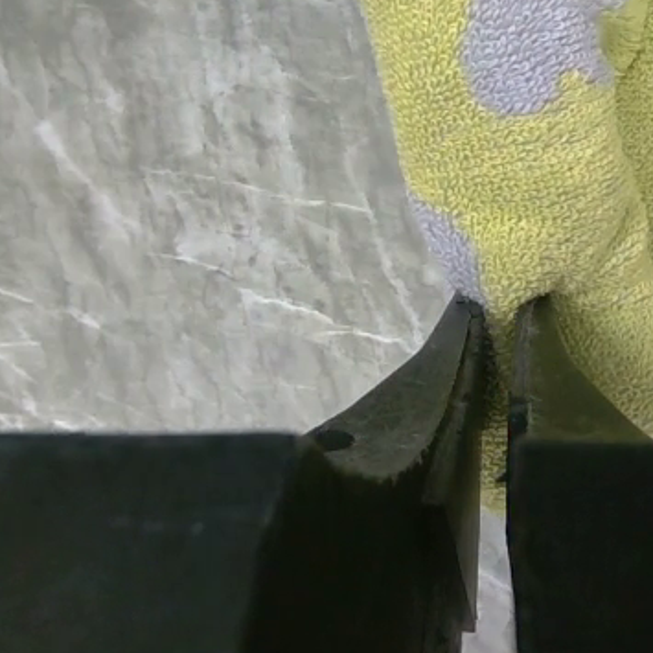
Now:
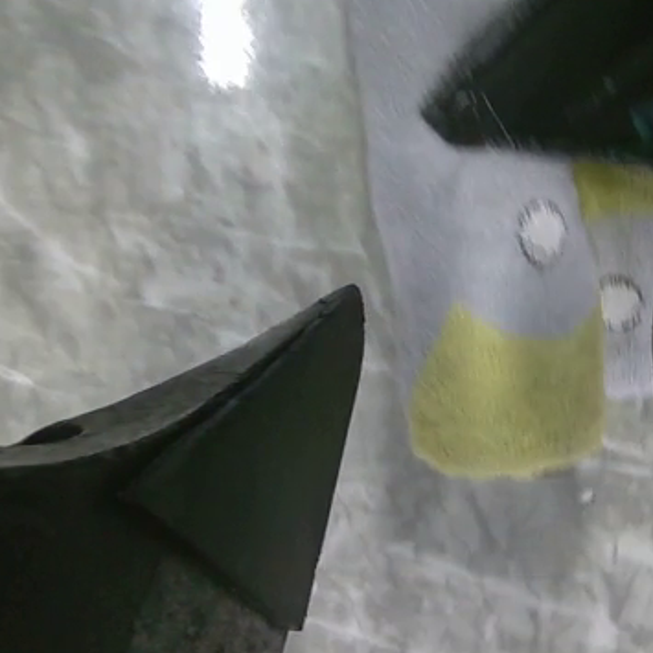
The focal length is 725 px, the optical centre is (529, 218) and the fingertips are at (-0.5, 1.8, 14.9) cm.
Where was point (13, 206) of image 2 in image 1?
[72, 161]
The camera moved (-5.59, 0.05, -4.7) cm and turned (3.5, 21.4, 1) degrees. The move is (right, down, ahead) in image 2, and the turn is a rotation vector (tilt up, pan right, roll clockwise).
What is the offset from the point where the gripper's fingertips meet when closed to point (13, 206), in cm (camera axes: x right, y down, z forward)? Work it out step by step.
Same point in image 1: (72, 161)
Lens distortion: small
With the camera's turn undone = (72, 161) rotated by (-3.5, -21.4, -1) degrees = (-453, 206)
Shift in x = -453 - 13 = -466 px
Pixels from centre = -453 - 529 = -982 px
Depth = (focal length × move right - pixels from centre × move ahead) / shift = (725 × (-5.59) - (-982) × (-4.7)) / (-466) = (-4052.75 - 4615.4) / (-466) = -8668.15 / (-466) = 18.6 cm
Right of the camera ≈ -13.4 cm
Down from the camera ≈ -0.3 cm
From the fingertips = (right, down, depth) - fingertips = (-13.4, -0.3, 18.6) - (-0.5, 1.8, 14.9) = (-12.9, -2.1, 3.7) cm
Would the fingertips close on that exact spot? no
